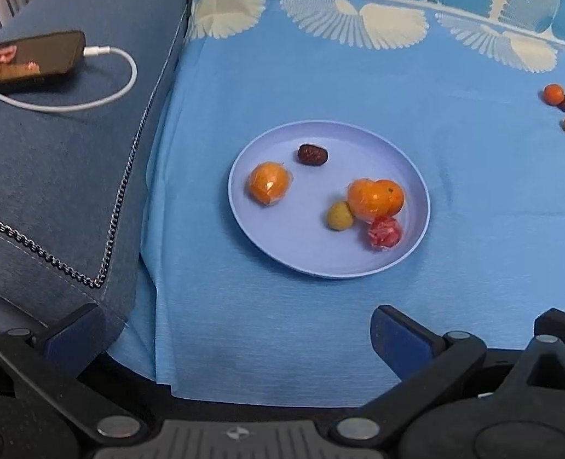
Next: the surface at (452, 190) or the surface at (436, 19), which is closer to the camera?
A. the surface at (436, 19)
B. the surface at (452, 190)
B. the surface at (452, 190)
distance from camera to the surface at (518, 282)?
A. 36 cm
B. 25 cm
A. 36 cm
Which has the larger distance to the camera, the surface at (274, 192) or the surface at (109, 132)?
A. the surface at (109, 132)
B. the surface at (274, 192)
B. the surface at (274, 192)
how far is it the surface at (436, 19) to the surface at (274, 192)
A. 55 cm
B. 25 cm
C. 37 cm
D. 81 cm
A. 55 cm
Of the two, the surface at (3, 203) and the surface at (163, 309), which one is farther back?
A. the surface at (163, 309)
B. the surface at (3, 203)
A. the surface at (163, 309)
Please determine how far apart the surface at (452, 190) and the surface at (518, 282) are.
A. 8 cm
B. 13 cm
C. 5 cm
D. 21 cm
B. 13 cm
